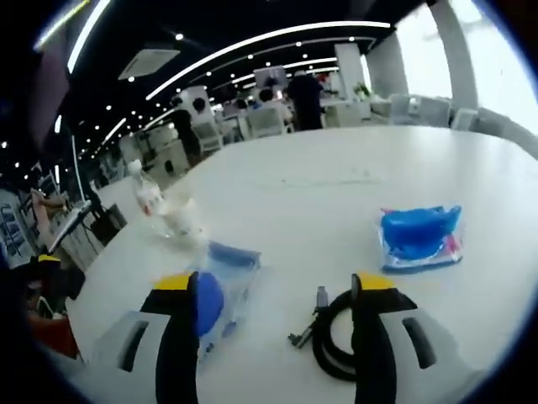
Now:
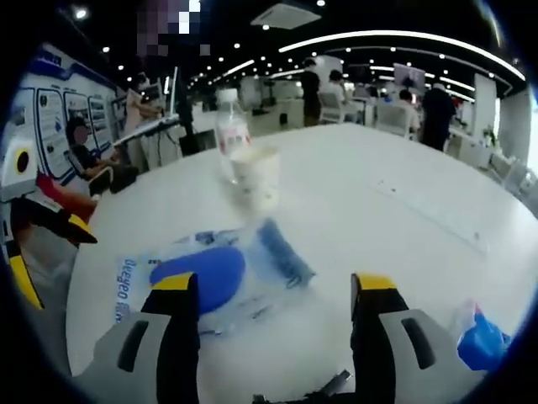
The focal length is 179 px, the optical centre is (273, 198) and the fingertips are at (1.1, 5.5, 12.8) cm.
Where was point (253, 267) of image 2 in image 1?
[221, 276]
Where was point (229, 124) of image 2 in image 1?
[145, 189]
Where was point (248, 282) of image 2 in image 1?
[226, 287]
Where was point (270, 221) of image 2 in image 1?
[213, 243]
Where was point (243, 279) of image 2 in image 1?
[222, 289]
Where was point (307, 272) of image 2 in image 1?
[255, 254]
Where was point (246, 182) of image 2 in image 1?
[180, 226]
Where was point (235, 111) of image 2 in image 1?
[143, 176]
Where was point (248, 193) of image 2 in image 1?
[185, 234]
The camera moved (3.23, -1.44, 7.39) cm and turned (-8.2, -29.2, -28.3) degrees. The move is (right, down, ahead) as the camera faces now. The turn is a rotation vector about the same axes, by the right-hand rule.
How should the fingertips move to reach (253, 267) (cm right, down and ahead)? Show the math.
Same point in image 1: (221, 276)
Lens distortion: too large to triangulate
Depth ~ 16.6 cm
Right of the camera ~ -1.9 cm
Down from the camera ~ 6.8 cm
From the fingertips = (right, down, depth) - fingertips = (-1.9, 6.8, 16.6) - (1.1, 5.5, 12.8) = (-3.0, 1.3, 3.8) cm
Would the fingertips close on that exact spot? no
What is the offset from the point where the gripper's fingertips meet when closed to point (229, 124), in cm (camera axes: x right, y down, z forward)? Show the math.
Same point in image 1: (145, 189)
Lens distortion: too large to triangulate
Depth ~ 27.9 cm
Right of the camera ~ -7.3 cm
Down from the camera ~ -12.4 cm
From the fingertips = (right, down, depth) - fingertips = (-7.3, -12.4, 27.9) - (1.1, 5.5, 12.8) = (-8.4, -17.9, 15.1) cm
Would the fingertips close on that exact spot? no
